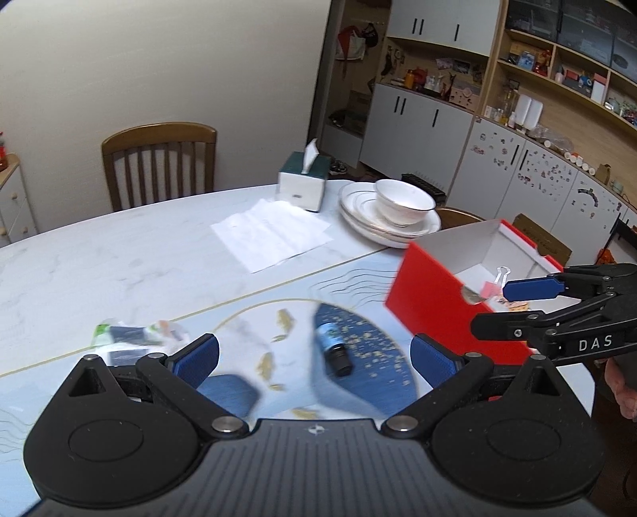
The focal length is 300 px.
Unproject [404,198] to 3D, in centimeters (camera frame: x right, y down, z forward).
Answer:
(17.1, -12.8, 54.5)

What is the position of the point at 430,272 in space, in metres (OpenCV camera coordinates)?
(0.132, 0.008, 0.323)

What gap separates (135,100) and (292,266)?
932mm

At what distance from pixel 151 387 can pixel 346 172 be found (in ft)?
9.53

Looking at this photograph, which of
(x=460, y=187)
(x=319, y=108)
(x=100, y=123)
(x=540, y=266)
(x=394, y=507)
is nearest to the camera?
(x=394, y=507)

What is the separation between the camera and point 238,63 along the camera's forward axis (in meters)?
0.95

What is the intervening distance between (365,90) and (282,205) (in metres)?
2.47

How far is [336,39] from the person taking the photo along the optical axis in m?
2.37

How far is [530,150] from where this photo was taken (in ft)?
4.66

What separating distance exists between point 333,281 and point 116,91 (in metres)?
1.01

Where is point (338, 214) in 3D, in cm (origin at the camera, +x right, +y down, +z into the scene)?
(4.7, -10.2, 59.1)

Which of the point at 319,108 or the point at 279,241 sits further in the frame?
the point at 319,108

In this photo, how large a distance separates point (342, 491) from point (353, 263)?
0.44 meters

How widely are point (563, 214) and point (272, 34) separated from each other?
185.7 centimetres

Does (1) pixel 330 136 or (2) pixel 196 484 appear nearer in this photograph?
(2) pixel 196 484

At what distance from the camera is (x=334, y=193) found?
2.179ft

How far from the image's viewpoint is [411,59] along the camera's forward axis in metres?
2.17

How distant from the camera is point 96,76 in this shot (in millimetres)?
657

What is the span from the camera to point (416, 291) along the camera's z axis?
348 mm

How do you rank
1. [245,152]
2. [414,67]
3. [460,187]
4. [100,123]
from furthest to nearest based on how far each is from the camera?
1. [414,67]
2. [460,187]
3. [245,152]
4. [100,123]

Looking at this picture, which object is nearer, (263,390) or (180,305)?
(263,390)

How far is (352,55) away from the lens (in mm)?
2437

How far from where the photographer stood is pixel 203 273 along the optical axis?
39.7 cm
